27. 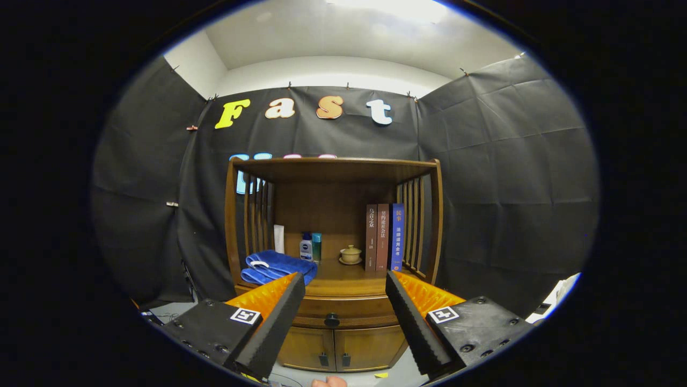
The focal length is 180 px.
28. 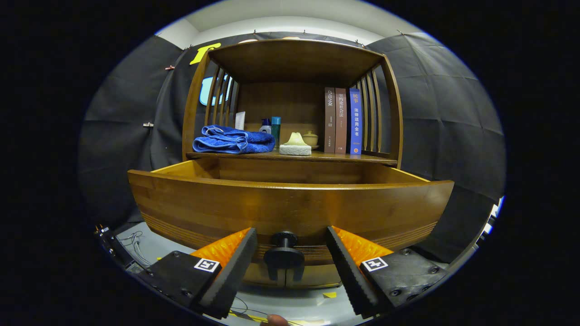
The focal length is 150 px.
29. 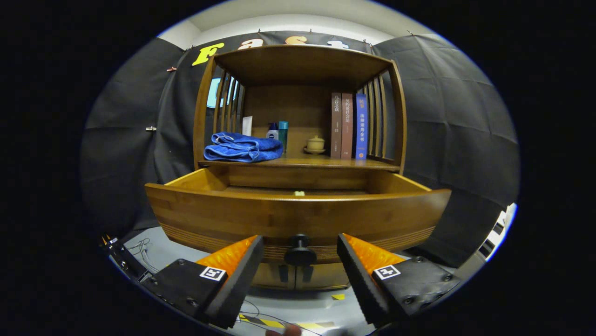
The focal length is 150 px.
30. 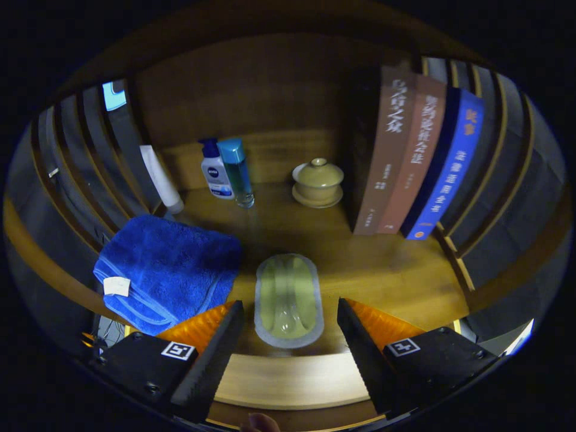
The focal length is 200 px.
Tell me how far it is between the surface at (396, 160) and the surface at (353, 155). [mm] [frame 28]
In the real scene, the surface at (396, 160) and the surface at (353, 155) are separated by 138 millimetres, point to point.
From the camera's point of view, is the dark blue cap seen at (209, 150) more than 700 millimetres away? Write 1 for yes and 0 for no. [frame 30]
0
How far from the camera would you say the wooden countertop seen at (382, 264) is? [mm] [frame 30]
From the look of it, the wooden countertop seen at (382, 264) is 239 millimetres from the camera.
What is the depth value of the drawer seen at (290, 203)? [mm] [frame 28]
The range from the camera to the drawer seen at (290, 203) is 134 millimetres.
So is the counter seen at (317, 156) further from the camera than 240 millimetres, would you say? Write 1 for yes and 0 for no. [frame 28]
1
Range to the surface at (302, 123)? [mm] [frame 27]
The camera's distance to the surface at (302, 123) comes out to 1094 millimetres.
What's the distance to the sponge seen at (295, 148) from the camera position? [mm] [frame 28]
From the lens, the sponge seen at (295, 148) is about 311 millimetres away.
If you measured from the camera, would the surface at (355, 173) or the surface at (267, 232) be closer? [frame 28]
Looking at the surface at (355, 173) and the surface at (267, 232), the camera sits closer to the surface at (267, 232).
